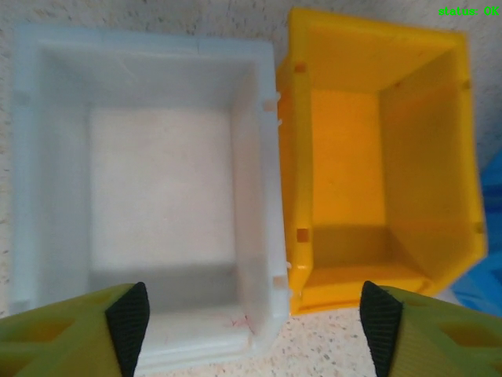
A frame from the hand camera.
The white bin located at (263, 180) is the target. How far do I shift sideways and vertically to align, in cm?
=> right 0.4 cm and up 0.6 cm
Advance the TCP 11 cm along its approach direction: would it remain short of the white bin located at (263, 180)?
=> nope
